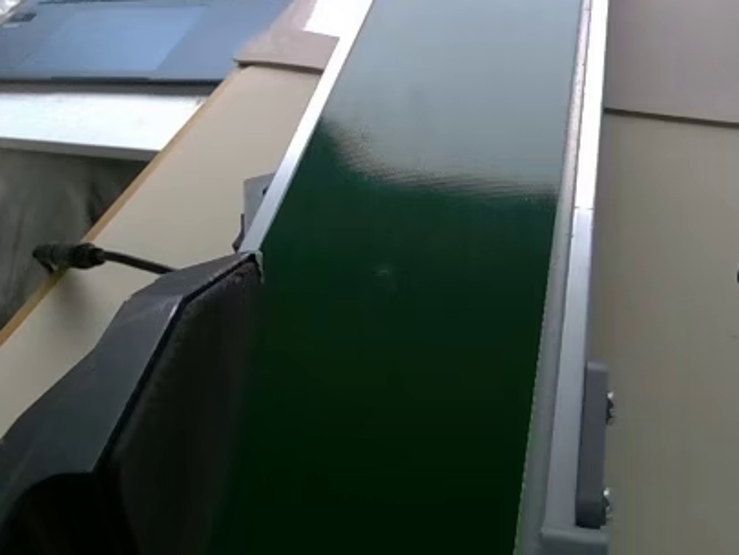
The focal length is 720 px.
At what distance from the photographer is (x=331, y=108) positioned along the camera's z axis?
227 mm

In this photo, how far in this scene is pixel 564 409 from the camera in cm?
14.5

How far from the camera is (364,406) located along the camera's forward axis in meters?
0.15

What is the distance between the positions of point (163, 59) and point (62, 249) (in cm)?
27.1

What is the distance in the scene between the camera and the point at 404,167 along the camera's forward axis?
202 mm

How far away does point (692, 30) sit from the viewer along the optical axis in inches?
12.74

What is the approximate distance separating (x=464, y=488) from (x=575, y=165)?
0.09 metres

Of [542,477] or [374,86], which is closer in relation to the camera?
[542,477]

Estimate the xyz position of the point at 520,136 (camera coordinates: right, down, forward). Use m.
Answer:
(0.043, -0.040, 0.200)

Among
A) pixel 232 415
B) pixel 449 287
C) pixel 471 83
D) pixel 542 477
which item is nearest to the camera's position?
pixel 232 415

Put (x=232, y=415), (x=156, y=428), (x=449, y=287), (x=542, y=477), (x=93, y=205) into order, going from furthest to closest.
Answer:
(x=93, y=205)
(x=449, y=287)
(x=542, y=477)
(x=232, y=415)
(x=156, y=428)

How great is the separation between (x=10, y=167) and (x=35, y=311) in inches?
11.20

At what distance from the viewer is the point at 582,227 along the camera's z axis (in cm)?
17.4

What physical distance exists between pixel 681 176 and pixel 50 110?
1.443ft

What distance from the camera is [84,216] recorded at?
1.787 ft

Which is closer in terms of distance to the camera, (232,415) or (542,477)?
(232,415)

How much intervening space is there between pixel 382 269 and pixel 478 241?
25mm

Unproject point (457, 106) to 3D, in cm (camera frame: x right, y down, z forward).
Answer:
(2.7, -5.2, 21.4)

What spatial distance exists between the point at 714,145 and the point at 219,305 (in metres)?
0.25

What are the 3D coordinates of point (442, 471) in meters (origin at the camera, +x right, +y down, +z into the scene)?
(0.015, 0.038, 0.143)

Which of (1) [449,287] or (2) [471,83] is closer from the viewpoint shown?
(1) [449,287]

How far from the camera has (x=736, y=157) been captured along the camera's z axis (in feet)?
0.88

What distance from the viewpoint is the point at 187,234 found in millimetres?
300
